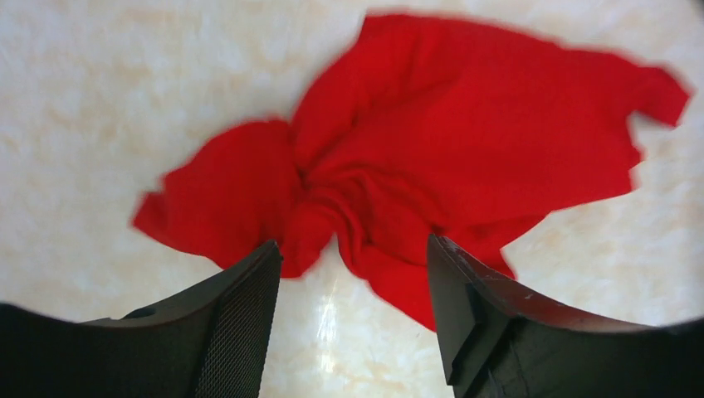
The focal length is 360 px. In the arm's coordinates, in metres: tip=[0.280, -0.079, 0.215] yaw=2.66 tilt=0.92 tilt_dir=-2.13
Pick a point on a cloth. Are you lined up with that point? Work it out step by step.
Cloth: at (456, 136)
Going straight down, the gripper lands at: (338, 229)
Offset right in the image ≈ 0.108 m
Offset up in the image ≈ 0.085 m
Image right, in the arm's axes = (cos(yaw), sin(yaw)) = (cos(2.66), sin(2.66)) = (-0.886, 0.463)
Image up, in the arm's axes = (-sin(yaw), cos(yaw)) = (-0.463, -0.886)
Move = offset right × image right + offset up × image up = 0.108 × (-0.886, 0.463) + 0.085 × (-0.463, -0.886) = (-0.135, -0.025) m
Goal = tip + move = (0.280, -0.079) + (-0.135, -0.025) = (0.145, -0.104) m
Length of the move = √((-0.135)² + (-0.025)²) = 0.137 m
Lined up (within 0.02 m)? 0.137 ≥ 0.02, so no
